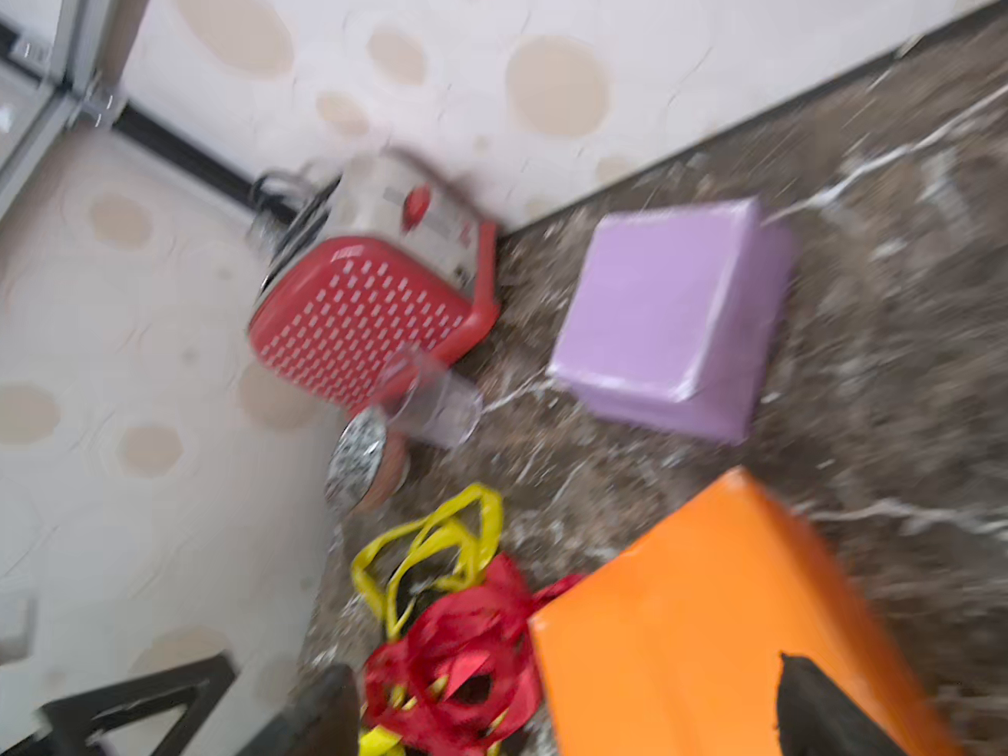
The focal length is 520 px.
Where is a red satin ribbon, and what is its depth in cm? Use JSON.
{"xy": [464, 638], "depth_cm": 42.7}
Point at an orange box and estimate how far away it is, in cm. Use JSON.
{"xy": [659, 644], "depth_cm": 22.8}
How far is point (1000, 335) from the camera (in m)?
0.282
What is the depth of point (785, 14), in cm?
41.5
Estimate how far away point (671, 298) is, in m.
0.341
